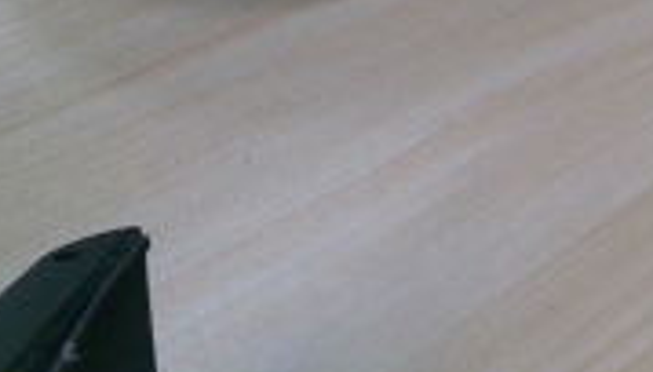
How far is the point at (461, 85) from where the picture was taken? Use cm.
18.8 cm
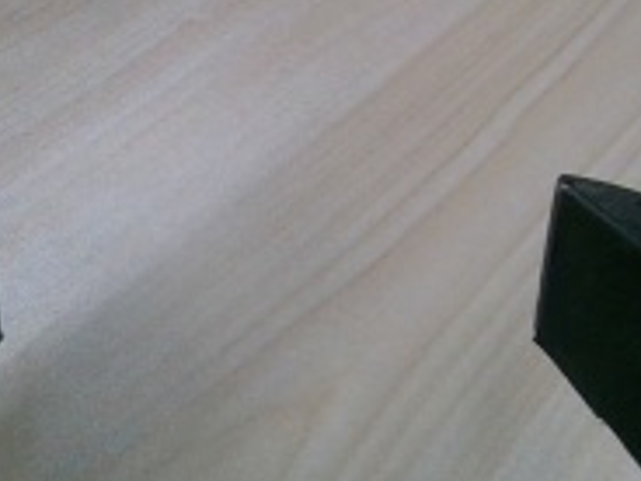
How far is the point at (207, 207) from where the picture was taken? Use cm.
14.8 cm
